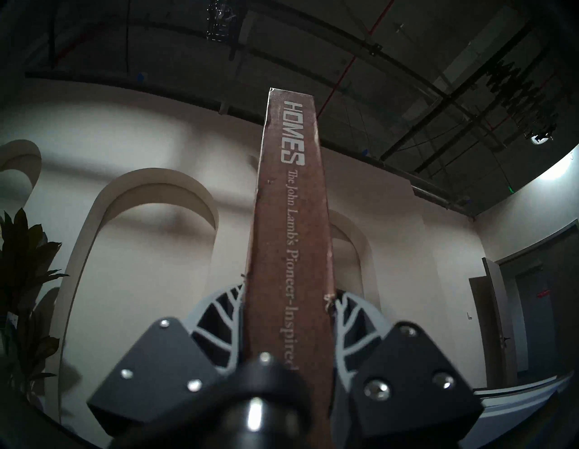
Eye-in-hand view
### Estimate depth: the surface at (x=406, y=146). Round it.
4.1 m

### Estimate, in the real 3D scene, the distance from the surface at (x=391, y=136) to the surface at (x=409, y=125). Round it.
0.4 m

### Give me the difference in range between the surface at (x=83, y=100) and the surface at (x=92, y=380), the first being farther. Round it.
0.5 m

